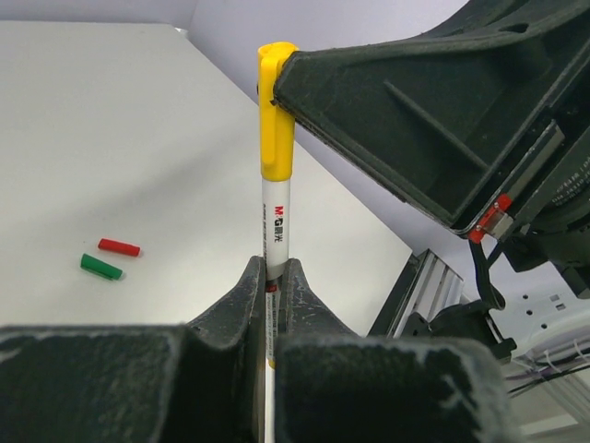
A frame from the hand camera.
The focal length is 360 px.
Which lies at a shorter distance from the camera: the surface at (75, 250) or the surface at (401, 427)?
The surface at (401, 427), I think.

how far away is the surface at (401, 427) from the surface at (268, 250)
(Unit: cm)
10.9 cm

Need the farther of the surface at (268, 250) and the surface at (169, 221) from the camera.
My answer is the surface at (169, 221).

From this vantage point, how far off is the surface at (500, 128)? (Unit: cm)
The camera is 12.2 cm from the surface at (500, 128).

The surface at (438, 277) — depth? (Unit: cm)
It's about 68.8 cm away.

At what distance from the camera does the surface at (159, 93) appear? (Unit: cm)
Somewhere near 61.0 cm.

